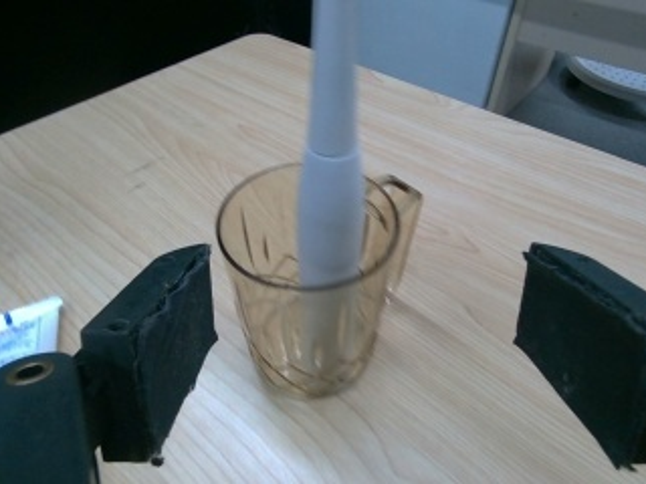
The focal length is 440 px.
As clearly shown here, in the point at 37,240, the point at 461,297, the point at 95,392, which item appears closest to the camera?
the point at 95,392

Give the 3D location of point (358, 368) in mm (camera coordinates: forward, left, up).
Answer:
(231, -19, -67)

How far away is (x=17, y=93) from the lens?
1.119 metres

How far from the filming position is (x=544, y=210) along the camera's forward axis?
339 mm

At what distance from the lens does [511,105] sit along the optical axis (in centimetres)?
150.0

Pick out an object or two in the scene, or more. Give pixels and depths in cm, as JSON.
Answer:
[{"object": "mug", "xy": [311, 293], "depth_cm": 16.1}]

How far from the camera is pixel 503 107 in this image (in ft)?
4.709

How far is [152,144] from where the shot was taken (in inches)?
15.89

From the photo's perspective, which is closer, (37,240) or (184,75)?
(37,240)

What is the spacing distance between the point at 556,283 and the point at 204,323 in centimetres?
7.0

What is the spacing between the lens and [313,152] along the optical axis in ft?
0.506

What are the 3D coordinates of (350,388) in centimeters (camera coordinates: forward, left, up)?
(23.8, -1.5, -8.0)

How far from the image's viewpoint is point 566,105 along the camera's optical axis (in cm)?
153.9

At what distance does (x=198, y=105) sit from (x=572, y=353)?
44.0 cm

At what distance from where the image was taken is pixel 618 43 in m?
1.077

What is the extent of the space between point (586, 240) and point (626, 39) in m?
1.054
